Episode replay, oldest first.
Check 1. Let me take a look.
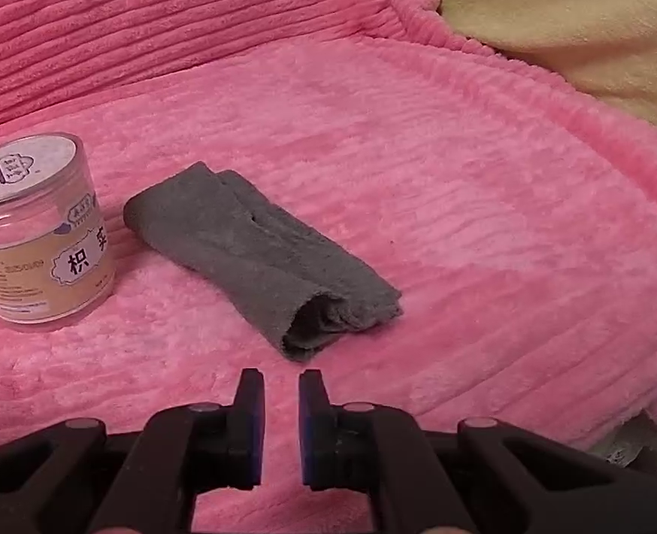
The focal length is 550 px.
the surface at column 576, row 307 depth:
266 millimetres.
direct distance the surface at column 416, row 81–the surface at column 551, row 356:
395 millimetres.
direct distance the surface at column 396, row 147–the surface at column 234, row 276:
212 millimetres.
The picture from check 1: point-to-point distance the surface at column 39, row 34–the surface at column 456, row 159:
450 millimetres.
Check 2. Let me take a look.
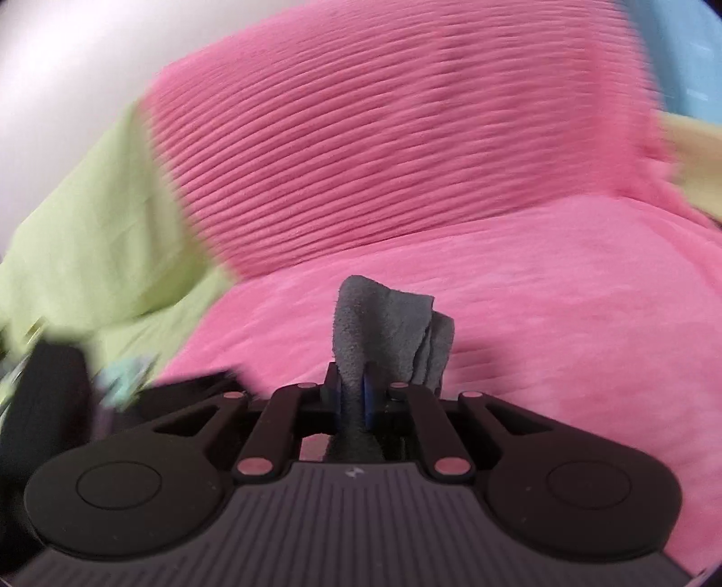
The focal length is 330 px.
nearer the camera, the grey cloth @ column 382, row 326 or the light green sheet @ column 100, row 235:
The grey cloth.
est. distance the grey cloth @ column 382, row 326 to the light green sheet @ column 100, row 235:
798 millimetres.
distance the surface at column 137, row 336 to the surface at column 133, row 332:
38 millimetres.
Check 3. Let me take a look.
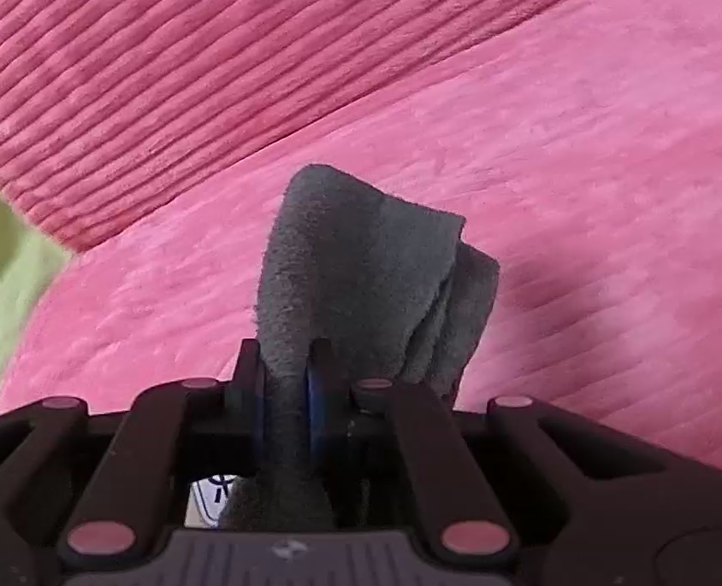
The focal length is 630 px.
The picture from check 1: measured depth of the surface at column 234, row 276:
273 millimetres.
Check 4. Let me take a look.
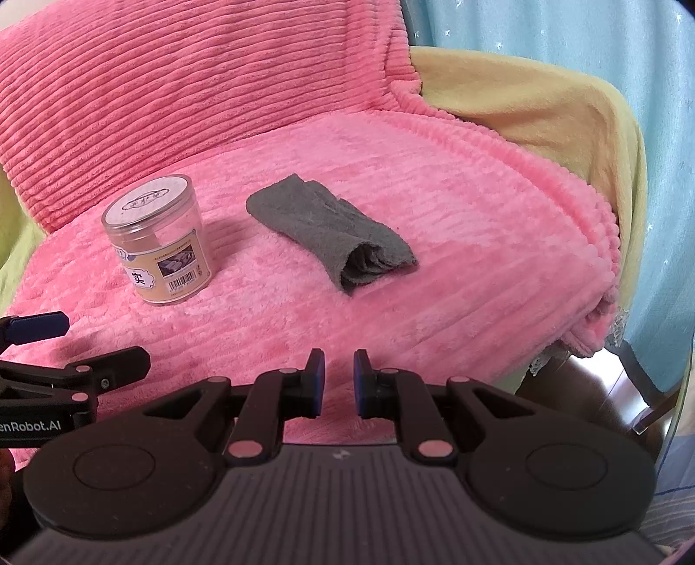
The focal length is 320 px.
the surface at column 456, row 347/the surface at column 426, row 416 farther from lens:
The surface at column 456, row 347.
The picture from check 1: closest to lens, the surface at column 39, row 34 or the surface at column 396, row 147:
The surface at column 396, row 147.
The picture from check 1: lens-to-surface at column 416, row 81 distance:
561 millimetres.
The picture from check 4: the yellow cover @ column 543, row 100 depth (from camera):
365 millimetres.
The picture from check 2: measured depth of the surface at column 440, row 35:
378 millimetres.
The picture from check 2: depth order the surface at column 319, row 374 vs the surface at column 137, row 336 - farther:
The surface at column 137, row 336.
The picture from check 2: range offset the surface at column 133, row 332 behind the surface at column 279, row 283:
123 millimetres.
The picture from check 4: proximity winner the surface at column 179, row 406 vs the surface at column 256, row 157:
The surface at column 179, row 406.
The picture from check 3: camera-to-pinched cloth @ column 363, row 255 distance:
185 millimetres.
